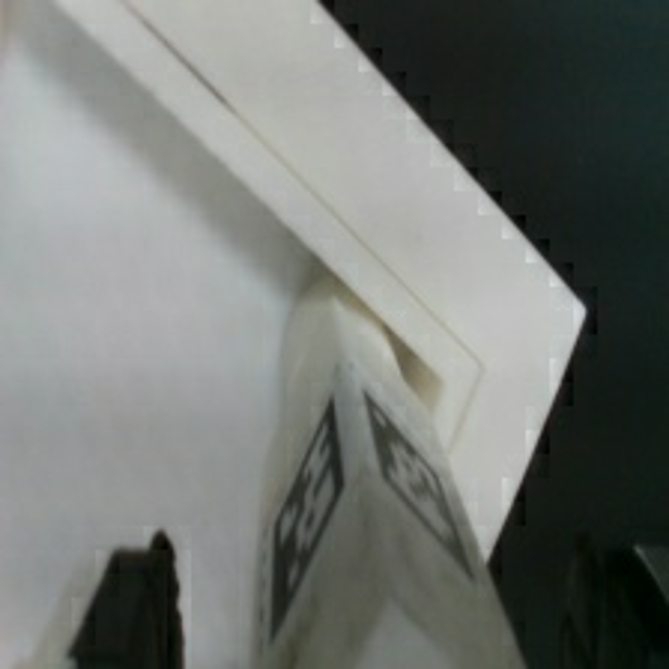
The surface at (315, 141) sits 10.7 cm from the camera.
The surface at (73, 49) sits 12.1 cm from the camera.
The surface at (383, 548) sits 6.3 cm from the camera.
